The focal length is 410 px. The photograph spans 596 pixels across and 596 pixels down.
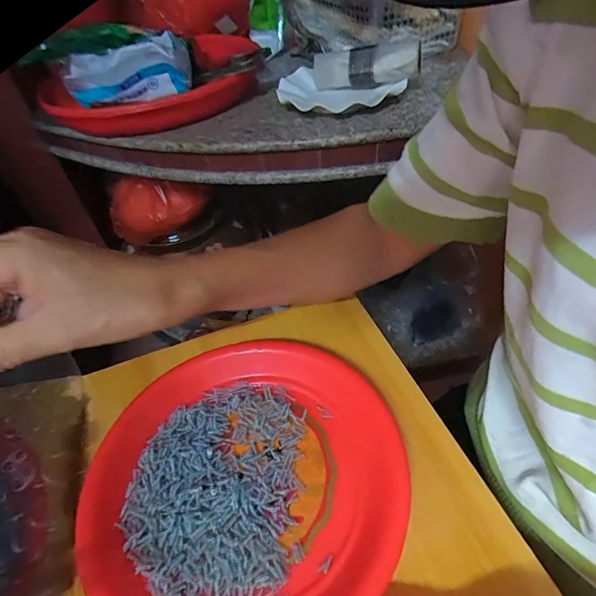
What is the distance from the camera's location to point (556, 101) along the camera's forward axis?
0.21 m

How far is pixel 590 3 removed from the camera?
19.3 cm

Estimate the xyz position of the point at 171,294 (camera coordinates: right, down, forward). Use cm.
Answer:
(-7.1, -0.2, 23.0)

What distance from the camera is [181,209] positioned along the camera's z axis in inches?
30.97

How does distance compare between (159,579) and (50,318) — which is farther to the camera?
(159,579)

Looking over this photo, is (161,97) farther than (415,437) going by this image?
Yes

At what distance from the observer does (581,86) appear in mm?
202

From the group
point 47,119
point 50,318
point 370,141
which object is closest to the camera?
point 50,318

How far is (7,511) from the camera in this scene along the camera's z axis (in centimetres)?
28.9

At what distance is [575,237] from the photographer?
20.4 cm

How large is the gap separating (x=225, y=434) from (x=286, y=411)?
5.4 centimetres

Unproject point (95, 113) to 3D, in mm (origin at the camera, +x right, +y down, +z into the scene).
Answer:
(-278, -254, 562)

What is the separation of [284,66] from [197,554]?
2.630ft

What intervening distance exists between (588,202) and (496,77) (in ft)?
0.30

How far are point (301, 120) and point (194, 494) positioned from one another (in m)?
0.48

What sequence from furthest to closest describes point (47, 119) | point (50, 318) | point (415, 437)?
point (47, 119) → point (415, 437) → point (50, 318)

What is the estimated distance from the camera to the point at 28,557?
0.28 metres

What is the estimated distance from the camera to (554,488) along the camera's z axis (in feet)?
0.93

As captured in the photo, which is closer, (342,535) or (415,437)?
(342,535)

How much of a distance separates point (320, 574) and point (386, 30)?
690 mm

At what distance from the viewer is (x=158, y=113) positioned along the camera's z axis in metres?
0.56

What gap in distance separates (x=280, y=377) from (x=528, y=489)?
20.8 centimetres

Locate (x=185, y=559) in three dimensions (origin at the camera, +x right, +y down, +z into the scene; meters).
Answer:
(-0.076, 0.176, 0.274)
